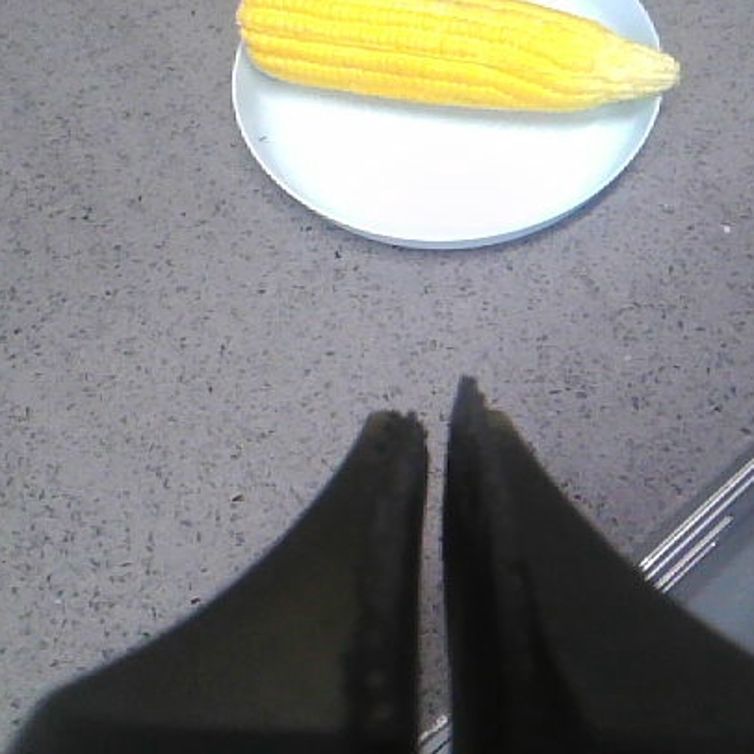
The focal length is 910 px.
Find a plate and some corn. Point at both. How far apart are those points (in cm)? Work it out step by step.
Plate: at (424, 177), depth ≈ 37.7 cm
Corn: at (320, 25), depth ≈ 36.9 cm
Gap in the image plane ≈ 7.4 cm
Depth gap = 37.7 - 36.9 = 0.8 cm
Distance = √(gap in the image plane² + depth gap²) = √(7.4² + 0.8²) = 7.4 cm
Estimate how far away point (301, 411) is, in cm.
32.9
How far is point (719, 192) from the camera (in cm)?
37.2
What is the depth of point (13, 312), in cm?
35.7
